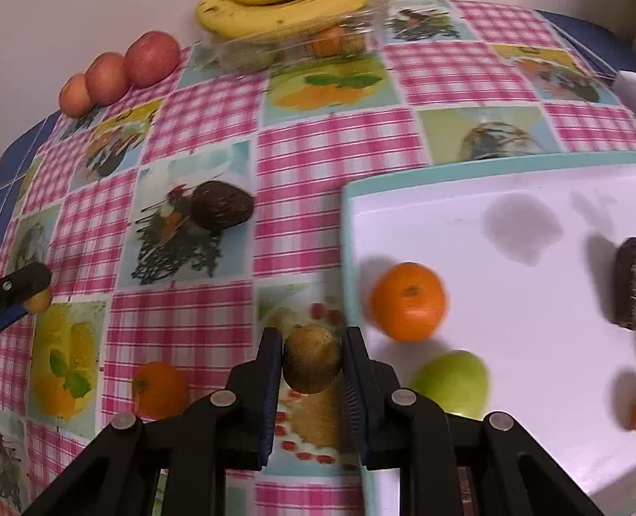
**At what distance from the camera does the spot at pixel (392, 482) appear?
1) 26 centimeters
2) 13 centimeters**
2) 13 centimeters

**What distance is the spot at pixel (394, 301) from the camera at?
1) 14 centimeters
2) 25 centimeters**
1) 14 centimeters

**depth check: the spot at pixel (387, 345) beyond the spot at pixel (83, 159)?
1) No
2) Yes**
1) No

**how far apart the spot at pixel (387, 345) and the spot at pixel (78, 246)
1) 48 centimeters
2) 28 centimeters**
2) 28 centimeters

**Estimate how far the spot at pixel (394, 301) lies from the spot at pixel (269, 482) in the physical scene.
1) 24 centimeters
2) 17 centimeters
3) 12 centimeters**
3) 12 centimeters

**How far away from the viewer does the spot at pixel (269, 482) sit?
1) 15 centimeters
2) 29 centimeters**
1) 15 centimeters

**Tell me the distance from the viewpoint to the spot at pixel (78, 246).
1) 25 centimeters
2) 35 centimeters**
1) 25 centimeters

